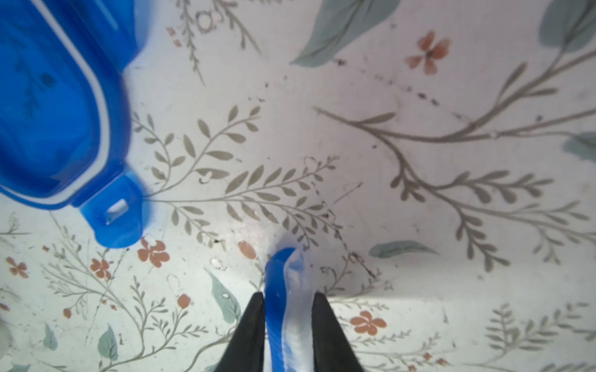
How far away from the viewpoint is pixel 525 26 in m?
0.064

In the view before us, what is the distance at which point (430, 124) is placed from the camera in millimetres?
76

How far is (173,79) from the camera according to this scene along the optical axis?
0.079m

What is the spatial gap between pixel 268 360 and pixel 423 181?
0.370 ft

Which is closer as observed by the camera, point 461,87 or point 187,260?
point 461,87

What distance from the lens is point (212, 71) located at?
3.03 inches

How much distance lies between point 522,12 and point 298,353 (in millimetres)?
132

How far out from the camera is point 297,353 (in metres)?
0.098

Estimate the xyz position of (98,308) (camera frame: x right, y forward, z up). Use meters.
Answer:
(-0.116, 0.129, -0.066)

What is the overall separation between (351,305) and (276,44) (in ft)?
0.343

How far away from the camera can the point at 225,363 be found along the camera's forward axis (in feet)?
0.203

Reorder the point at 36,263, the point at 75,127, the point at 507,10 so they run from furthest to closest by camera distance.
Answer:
the point at 36,263 > the point at 75,127 > the point at 507,10

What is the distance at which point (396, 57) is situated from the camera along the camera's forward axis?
7.0 centimetres

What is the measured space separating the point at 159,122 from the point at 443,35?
0.329 ft

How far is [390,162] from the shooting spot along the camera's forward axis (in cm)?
8.1

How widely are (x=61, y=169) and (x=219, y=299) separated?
0.300 feet

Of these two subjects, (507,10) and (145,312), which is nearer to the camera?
(507,10)

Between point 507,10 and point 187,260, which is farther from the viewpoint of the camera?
point 187,260

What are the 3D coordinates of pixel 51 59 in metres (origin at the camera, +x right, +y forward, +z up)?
(-0.094, 0.080, 0.045)

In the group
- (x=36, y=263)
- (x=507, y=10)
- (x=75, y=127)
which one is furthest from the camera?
(x=36, y=263)

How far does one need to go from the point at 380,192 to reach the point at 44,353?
241 mm

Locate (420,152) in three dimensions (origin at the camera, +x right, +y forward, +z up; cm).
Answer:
(4.2, 7.9, 1.1)

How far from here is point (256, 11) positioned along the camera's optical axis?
0.069 m
